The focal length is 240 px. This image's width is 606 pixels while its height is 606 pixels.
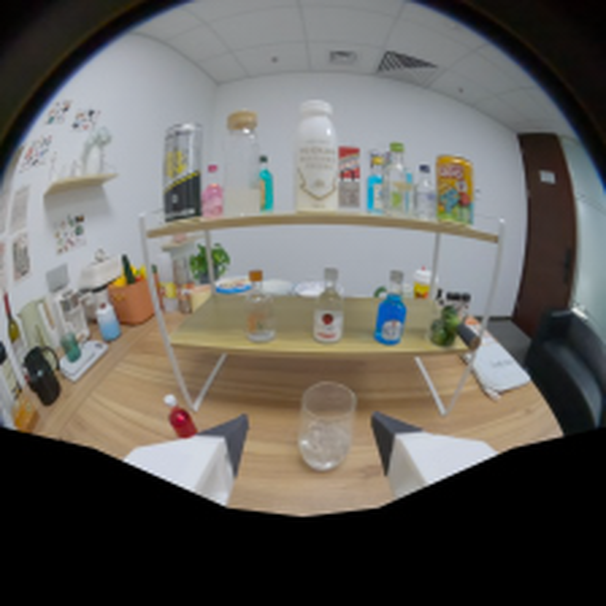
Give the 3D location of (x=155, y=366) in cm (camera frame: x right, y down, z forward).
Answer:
(-37.0, 15.5, 49.6)

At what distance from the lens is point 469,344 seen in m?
0.23

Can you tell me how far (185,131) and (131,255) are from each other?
1.12m

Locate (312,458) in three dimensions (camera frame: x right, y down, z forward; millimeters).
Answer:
(12, 202, 263)

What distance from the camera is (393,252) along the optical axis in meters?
2.01

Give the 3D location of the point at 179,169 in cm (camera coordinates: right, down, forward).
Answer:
(-15.4, -17.0, 23.0)

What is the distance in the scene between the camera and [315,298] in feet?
1.54

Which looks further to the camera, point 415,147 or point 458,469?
point 415,147

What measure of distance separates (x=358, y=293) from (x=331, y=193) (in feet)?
6.59

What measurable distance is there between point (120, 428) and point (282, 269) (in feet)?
6.38

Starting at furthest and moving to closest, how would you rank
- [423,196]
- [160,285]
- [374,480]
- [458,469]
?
[160,285] → [423,196] → [374,480] → [458,469]

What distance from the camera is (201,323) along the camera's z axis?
1.238ft

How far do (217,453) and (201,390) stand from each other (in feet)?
1.35

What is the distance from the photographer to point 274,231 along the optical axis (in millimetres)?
2018

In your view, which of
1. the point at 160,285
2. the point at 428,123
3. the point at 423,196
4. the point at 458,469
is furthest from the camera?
the point at 428,123

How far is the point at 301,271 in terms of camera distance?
7.055 feet

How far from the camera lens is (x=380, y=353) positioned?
0.975ft

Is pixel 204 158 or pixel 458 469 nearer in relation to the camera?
pixel 458 469

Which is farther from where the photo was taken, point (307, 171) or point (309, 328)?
point (309, 328)

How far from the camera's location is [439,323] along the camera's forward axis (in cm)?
29.0

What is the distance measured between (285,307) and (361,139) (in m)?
1.96

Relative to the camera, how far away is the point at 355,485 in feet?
0.83

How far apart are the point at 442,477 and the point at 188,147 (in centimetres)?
36.2
